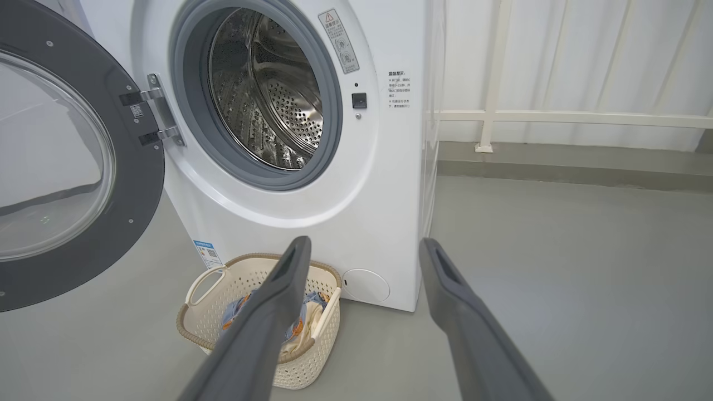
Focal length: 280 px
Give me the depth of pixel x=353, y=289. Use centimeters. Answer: Pixel x=353, y=289 is at a depth of 58.9 centimeters.
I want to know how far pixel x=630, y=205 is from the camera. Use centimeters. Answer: The camera is separated from pixel x=630, y=205 by 84.9 centimeters.
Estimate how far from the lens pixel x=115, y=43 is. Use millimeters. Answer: Relative to the camera, pixel x=115, y=43 sits at a depth of 463 millimeters.
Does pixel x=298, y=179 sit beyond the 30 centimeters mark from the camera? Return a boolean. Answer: True
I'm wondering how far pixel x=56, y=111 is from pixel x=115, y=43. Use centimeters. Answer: As the crow flies, pixel x=115, y=43 to pixel x=56, y=111 is 17.6 centimeters.
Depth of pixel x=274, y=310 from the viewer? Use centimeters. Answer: Pixel x=274, y=310 is at a depth of 7.2 centimeters.
